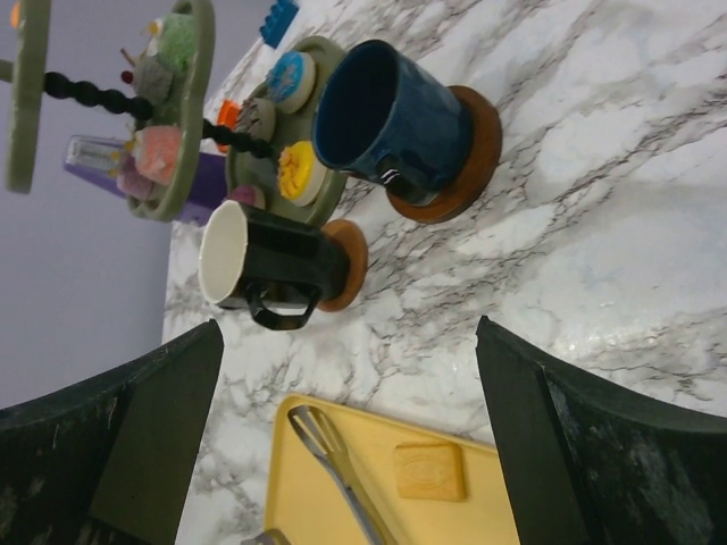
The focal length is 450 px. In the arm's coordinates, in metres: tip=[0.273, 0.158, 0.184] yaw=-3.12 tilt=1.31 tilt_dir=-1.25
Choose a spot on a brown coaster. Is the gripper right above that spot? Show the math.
Brown coaster: at (460, 193)
Where the gripper would land: (573, 366)
Error right in the image ≈ -0.056 m
Error up in the image ≈ 0.128 m
Image right, in the arm's axes = (cos(yaw), sin(yaw)) = (cos(-3.12), sin(-3.12)) = (-1.000, -0.022)
Image up, in the arm's axes = (-sin(yaw), cos(yaw)) = (0.022, -1.000)
Move = error right × image right + error up × image up = -0.056 × (-1.000, -0.022) + 0.128 × (0.022, -1.000) = (0.059, -0.127) m
New position = tip + move = (0.273, 0.158) + (0.059, -0.127) = (0.332, 0.031) m
Distance to move = √(0.059² + (-0.127)²) = 0.140 m
Lined up (within 0.02 m)? 0.140 ≥ 0.02, so no
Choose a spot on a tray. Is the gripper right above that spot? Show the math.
Tray: at (307, 505)
Where the gripper would land: (573, 366)
Error right in the image ≈ -0.259 m
Error up in the image ≈ -0.104 m
Image right, in the arm's axes = (cos(yaw), sin(yaw)) = (cos(-3.12), sin(-3.12)) = (-1.000, -0.022)
Image up, in the arm's axes = (-sin(yaw), cos(yaw)) = (0.022, -1.000)
Move = error right × image right + error up × image up = -0.259 × (-1.000, -0.022) + (-0.104) × (0.022, -1.000) = (0.257, 0.110) m
New position = tip + move = (0.273, 0.158) + (0.257, 0.110) = (0.530, 0.268) m
Distance to move = √(0.257² + 0.110²) = 0.280 m
Lined up (within 0.02 m)? 0.280 ≥ 0.02, so no
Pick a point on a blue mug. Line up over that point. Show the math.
Blue mug: at (392, 127)
Where the gripper would land: (573, 366)
Error right in the image ≈ -0.047 m
Error up in the image ≈ 0.141 m
Image right, in the arm's axes = (cos(yaw), sin(yaw)) = (cos(-3.12), sin(-3.12)) = (-1.000, -0.022)
Image up, in the arm's axes = (-sin(yaw), cos(yaw)) = (0.022, -1.000)
Move = error right × image right + error up × image up = -0.047 × (-1.000, -0.022) + 0.141 × (0.022, -1.000) = (0.050, -0.140) m
New position = tip + move = (0.273, 0.158) + (0.050, -0.140) = (0.323, 0.018) m
Distance to move = √(0.050² + (-0.140)²) = 0.149 m
Lined up already (within 0.02 m)? 0.149 ≥ 0.02, so no
